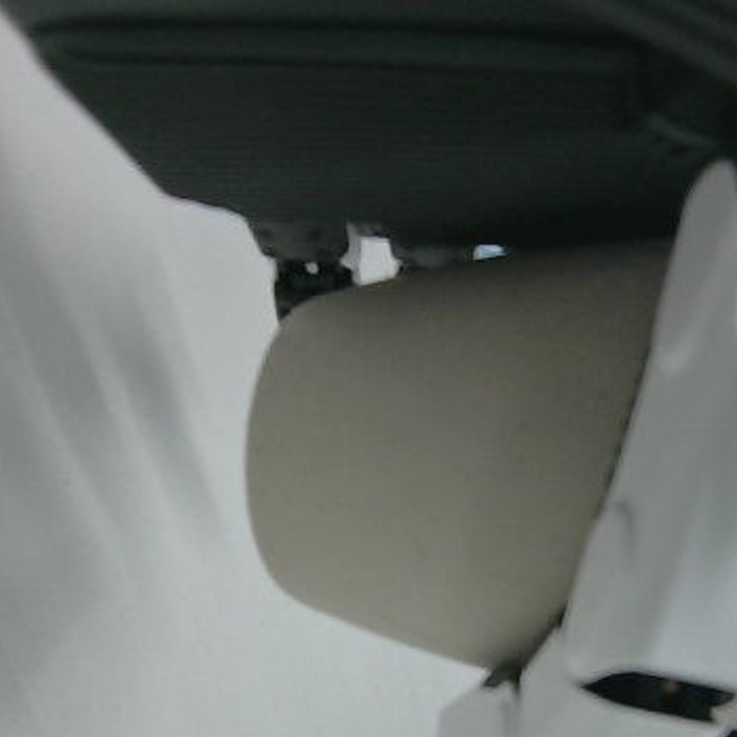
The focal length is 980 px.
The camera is 15.8 cm above the table.
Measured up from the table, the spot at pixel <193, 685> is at 0.0 cm.
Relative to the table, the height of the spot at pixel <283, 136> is 12.4 cm.
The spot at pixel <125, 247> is 0.0 cm above the table.
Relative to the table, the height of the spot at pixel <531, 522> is 13.9 cm.
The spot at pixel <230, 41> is 12.5 cm above the table.
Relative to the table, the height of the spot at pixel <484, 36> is 14.5 cm.
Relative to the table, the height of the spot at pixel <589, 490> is 14.5 cm.
